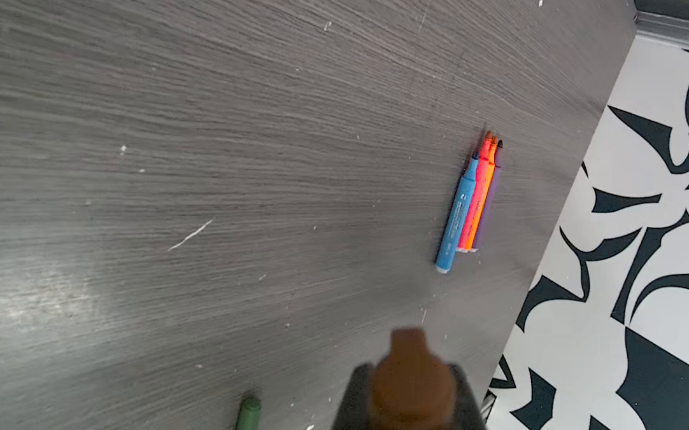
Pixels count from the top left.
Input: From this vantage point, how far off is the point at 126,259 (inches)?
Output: 8.5
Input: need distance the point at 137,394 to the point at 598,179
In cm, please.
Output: 75.6
